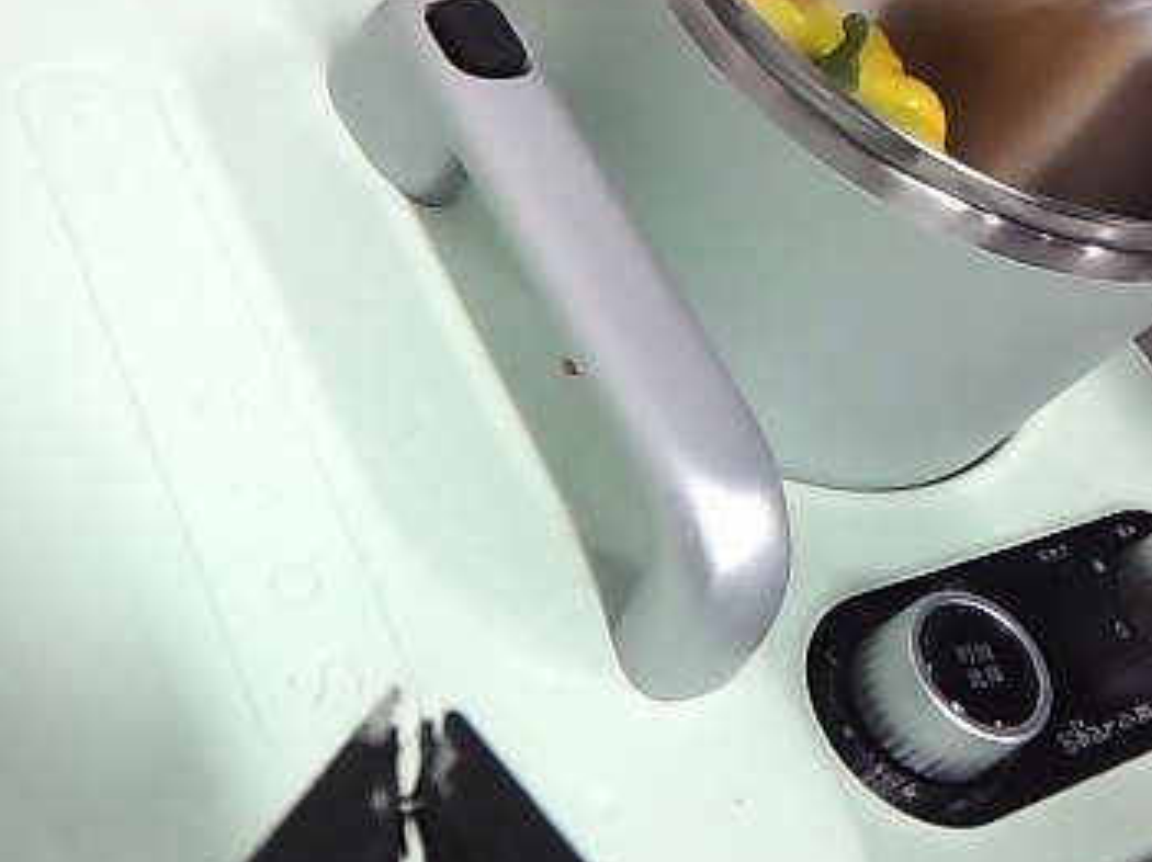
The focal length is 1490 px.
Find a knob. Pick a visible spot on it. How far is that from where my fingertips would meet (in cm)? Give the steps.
Where the fingertips would meet: pixel (412, 708), depth: about 13.3 cm
Knob: pixel (956, 692), depth: about 28.8 cm
Ahead = object depth - fingertip depth = 28.8 - 13.3 = 15.5 cm
Right of the fingertips: about 10.4 cm
Down from the fingertips: about 2.8 cm
Total distance = sqrt(ahead^2 + right^2 + down^2) = sqrt(15.5^2 + 10.4^2 + 2.8^2) = 18.9 cm
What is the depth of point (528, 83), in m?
0.272
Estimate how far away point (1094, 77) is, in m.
0.344
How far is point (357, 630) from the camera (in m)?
0.242
